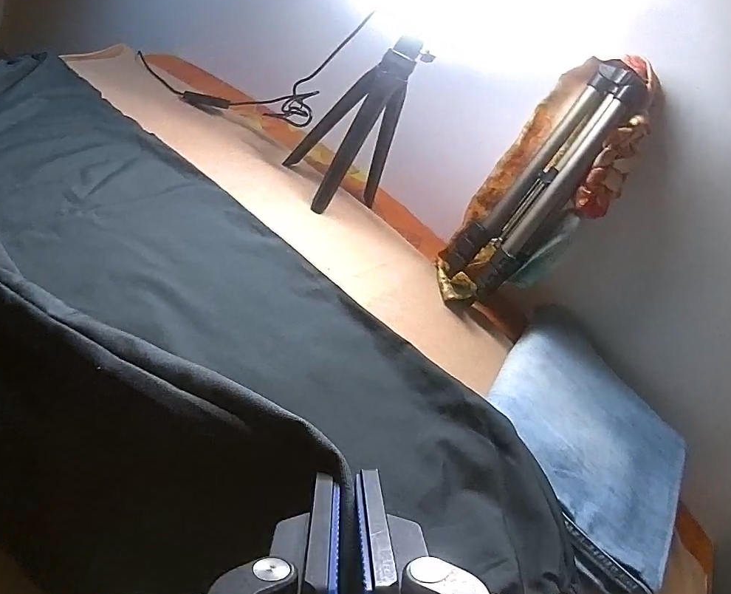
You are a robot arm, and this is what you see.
Which lies at a shorter distance from the camera: point [394, 282] or point [437, 539]?
Point [437, 539], by the look of it.
What's the z-distance of point [36, 75] from the camera?
Its depth is about 39.2 centimeters.
How far is point [369, 275] from where the picture was taken?
I'd estimate 44.5 centimeters.
I'd like to know which is nearer the camera: point [203, 68] or point [495, 145].
Point [495, 145], by the look of it.
Find the distance between point [294, 19] and the camera.
54.6 centimeters.
